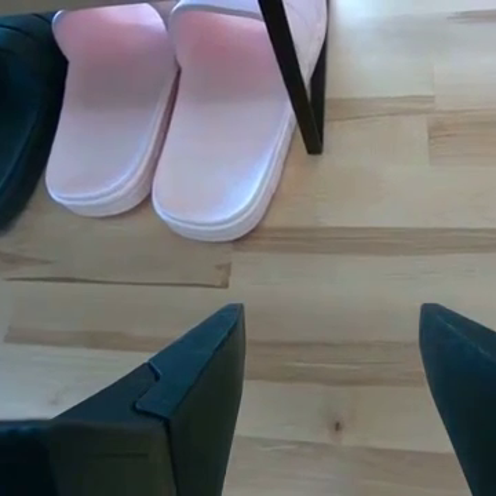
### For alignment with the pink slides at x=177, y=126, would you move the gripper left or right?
left

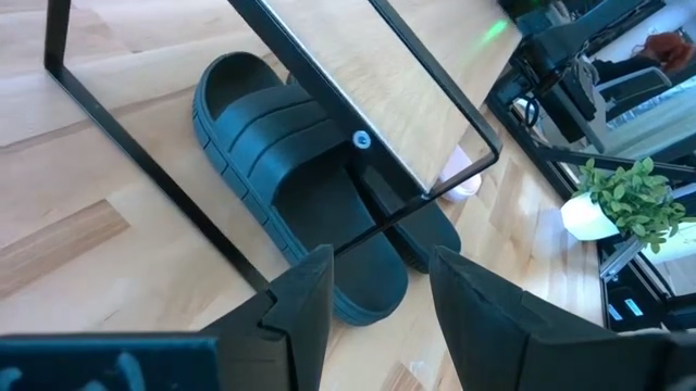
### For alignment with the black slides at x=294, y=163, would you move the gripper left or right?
left

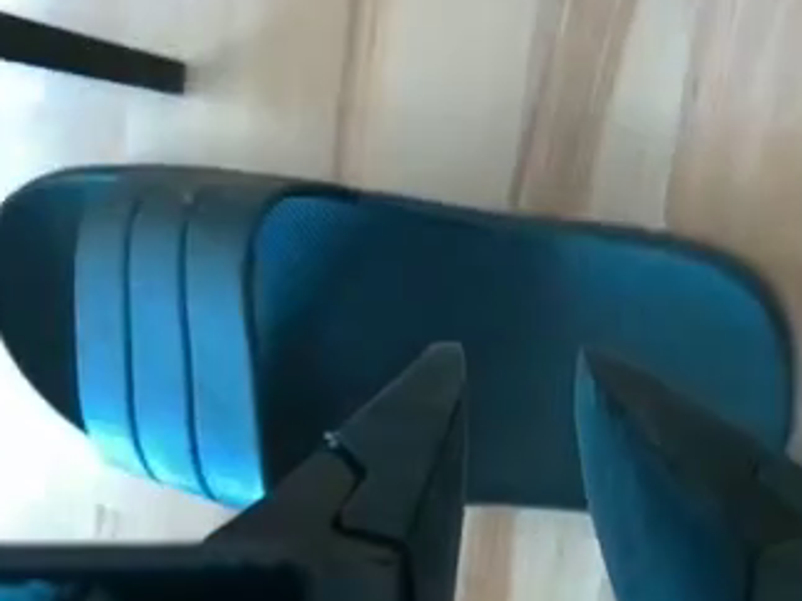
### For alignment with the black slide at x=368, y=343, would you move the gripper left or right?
left

